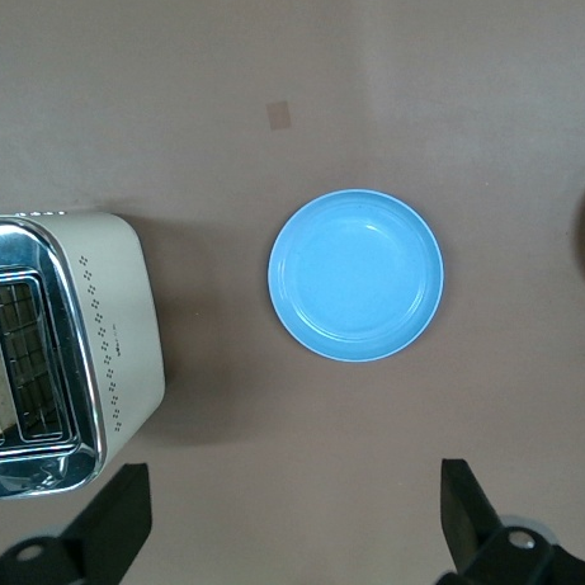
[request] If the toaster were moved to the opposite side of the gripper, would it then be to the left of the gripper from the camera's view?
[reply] no
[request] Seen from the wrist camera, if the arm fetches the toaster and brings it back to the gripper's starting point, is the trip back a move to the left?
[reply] no
